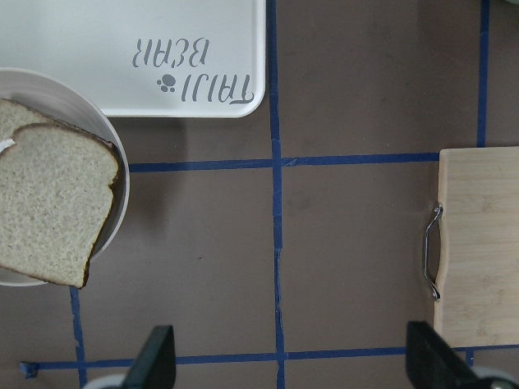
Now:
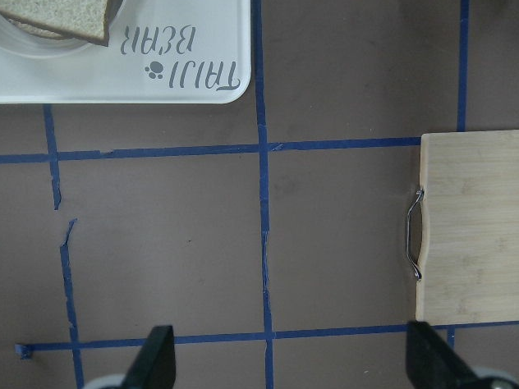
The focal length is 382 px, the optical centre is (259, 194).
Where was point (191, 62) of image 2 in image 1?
[204, 75]
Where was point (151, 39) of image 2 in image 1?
[164, 52]
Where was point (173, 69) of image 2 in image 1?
[186, 82]
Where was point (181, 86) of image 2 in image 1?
[194, 100]
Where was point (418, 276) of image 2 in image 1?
[436, 296]
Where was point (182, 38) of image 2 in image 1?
[195, 51]
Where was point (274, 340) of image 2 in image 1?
[286, 361]
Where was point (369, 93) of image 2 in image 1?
[386, 107]
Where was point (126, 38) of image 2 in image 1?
[138, 51]
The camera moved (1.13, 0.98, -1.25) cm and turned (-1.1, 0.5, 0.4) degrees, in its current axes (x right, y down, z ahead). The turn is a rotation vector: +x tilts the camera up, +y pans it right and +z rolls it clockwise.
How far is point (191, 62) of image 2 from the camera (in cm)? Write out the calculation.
Match in image 1: (204, 75)
Lens distortion: small
Corrected for the turn = (204, 75) rotated by (1.1, -0.5, -0.4) degrees = (199, 67)
Disparity in x = 199 - 191 = 8 px, too small to triangulate
Estimated depth ≈ 43.1 cm
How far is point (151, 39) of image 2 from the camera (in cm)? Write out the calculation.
Match in image 1: (164, 52)
Lens distortion: small
Corrected for the turn = (164, 52) rotated by (1.1, -0.5, -0.4) degrees = (159, 44)
Disparity in x = 159 - 151 = 8 px, too small to triangulate
Estimated depth ≈ 42.7 cm
